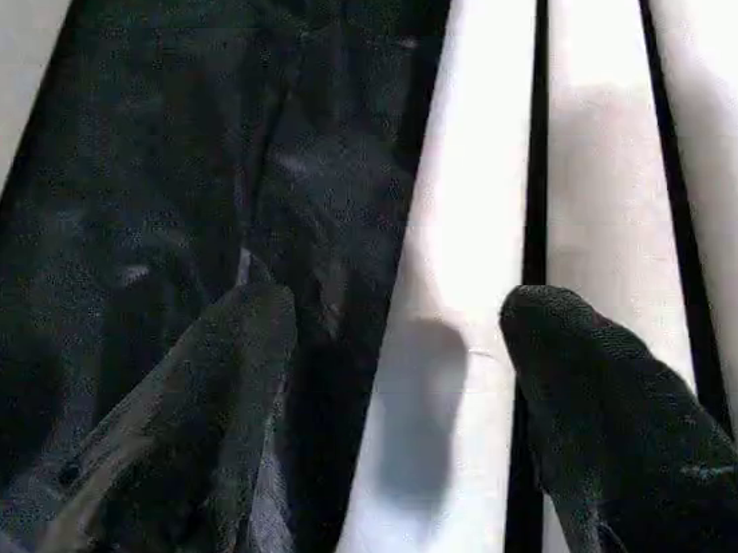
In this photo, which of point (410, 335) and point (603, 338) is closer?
point (603, 338)

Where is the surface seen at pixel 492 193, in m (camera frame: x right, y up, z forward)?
(0.039, 0.026, 0.167)

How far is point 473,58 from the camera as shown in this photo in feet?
0.627

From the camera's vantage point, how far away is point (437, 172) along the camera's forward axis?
0.565 feet

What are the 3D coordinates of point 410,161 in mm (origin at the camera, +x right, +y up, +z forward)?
(16, 43, 200)

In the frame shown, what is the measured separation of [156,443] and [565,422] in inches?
2.22

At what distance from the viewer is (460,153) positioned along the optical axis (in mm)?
173

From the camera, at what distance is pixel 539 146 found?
0.190 metres

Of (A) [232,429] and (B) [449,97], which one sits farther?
(B) [449,97]

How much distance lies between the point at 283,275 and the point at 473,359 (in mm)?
72

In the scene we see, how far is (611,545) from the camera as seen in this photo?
0.214ft

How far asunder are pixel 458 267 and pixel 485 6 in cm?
11.4

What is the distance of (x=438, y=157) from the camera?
17.5cm

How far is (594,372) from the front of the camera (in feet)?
0.259

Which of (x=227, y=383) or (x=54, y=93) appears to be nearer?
(x=227, y=383)

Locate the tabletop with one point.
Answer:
(469, 210)

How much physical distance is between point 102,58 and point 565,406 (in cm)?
22.5

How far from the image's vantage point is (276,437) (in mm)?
160
